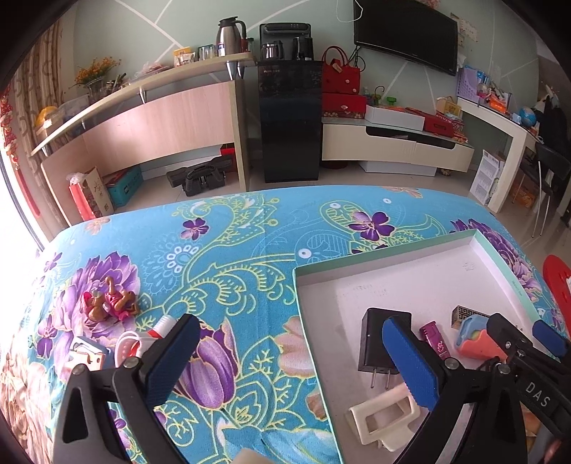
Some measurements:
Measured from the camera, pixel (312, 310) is 21 cm away.
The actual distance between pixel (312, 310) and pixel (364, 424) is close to 12 cm.
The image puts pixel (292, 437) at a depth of 13 cm.
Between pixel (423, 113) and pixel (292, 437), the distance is 186 cm.
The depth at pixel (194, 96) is 93 cm.
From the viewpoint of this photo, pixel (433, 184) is 131 cm away.
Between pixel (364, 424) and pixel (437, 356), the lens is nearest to pixel (437, 356).
